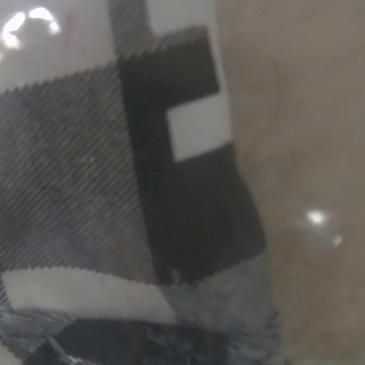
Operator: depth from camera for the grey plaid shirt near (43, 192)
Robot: Roughly 82 millimeters.
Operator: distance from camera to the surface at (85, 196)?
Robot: Roughly 83 millimeters.
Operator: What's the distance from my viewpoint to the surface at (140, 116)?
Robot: Roughly 82 millimeters.
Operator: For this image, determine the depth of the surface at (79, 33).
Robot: Roughly 77 millimeters.
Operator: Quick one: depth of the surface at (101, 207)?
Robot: Roughly 84 millimeters.
